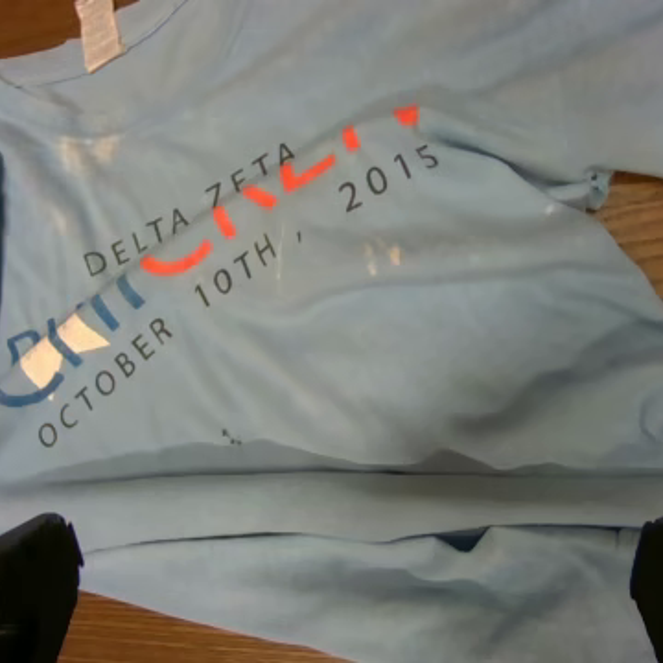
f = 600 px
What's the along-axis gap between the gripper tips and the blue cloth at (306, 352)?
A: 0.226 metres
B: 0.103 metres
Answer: A: 0.226 metres
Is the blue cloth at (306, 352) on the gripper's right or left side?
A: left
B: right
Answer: A: left
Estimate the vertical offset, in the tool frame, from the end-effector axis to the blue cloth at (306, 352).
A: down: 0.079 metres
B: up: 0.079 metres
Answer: A: down: 0.079 metres
